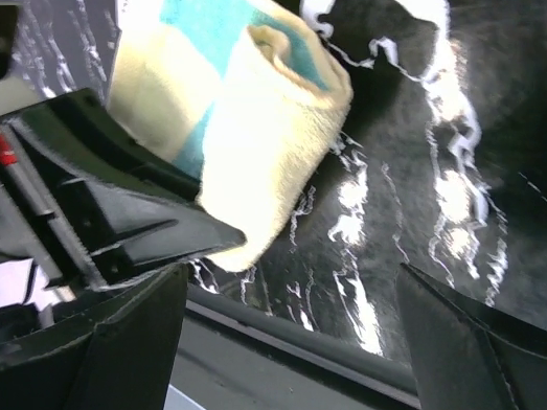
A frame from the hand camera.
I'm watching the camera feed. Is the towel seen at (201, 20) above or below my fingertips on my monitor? above
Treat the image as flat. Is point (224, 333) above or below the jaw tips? below
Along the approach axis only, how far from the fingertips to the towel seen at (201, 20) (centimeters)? 12
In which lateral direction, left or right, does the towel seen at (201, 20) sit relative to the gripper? left
